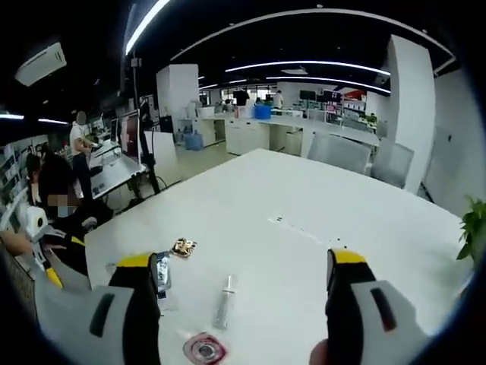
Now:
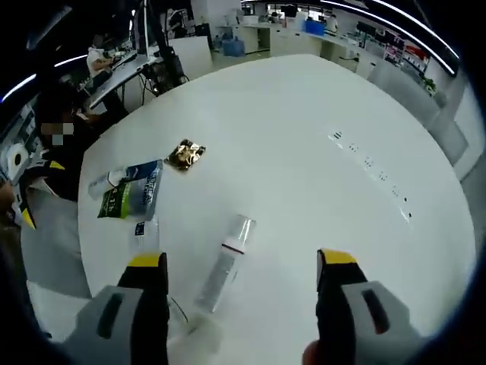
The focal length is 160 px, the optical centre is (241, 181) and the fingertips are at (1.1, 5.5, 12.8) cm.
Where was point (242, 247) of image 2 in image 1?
[232, 289]
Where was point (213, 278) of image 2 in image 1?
[221, 308]
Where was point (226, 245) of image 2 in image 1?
[225, 290]
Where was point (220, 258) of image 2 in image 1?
[222, 297]
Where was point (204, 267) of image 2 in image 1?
[211, 305]
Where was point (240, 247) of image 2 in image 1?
[231, 289]
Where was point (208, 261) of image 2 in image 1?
[213, 302]
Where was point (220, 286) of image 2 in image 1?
[225, 311]
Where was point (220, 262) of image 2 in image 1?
[223, 299]
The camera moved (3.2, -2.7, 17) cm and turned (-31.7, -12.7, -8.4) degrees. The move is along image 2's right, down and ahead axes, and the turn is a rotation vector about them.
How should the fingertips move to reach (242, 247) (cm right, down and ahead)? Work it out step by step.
Same point in image 1: (232, 289)
Lens distortion: too large to triangulate
Depth ≈ 16.6 cm
Right of the camera ≈ 0.1 cm
Down from the camera ≈ 7.2 cm
Offset = (right, down, depth) − fingertips = (0.1, 7.2, 16.6) − (1.1, 5.5, 12.8) = (-1.0, 1.7, 3.8) cm
Would closing now pinch that exact spot? no
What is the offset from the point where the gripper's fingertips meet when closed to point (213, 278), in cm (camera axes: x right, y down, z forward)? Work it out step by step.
Same point in image 1: (221, 308)
Lens distortion: too large to triangulate
Depth ≈ 14.7 cm
Right of the camera ≈ -3.0 cm
Down from the camera ≈ 10.4 cm
Offset = (right, down, depth) − fingertips = (-3.0, 10.4, 14.7) − (1.1, 5.5, 12.8) = (-4.1, 4.9, 1.9) cm
Would closing now pinch that exact spot? no
